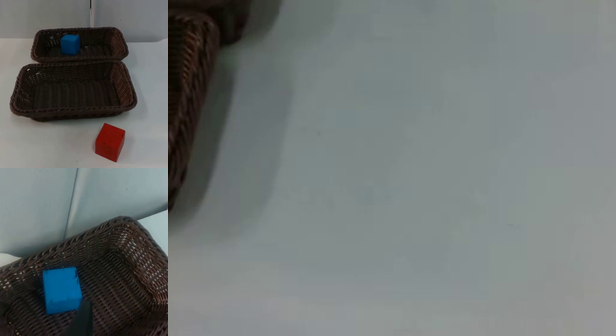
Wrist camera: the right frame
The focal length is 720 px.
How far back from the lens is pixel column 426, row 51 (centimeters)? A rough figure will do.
approximately 62 cm
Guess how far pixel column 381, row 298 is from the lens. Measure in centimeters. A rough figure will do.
approximately 45 cm
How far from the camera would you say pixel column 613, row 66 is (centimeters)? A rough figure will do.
approximately 59 cm
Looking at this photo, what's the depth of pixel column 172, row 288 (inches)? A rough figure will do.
approximately 18 in
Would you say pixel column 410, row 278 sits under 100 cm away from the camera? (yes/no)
yes
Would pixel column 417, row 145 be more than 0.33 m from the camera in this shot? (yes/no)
yes
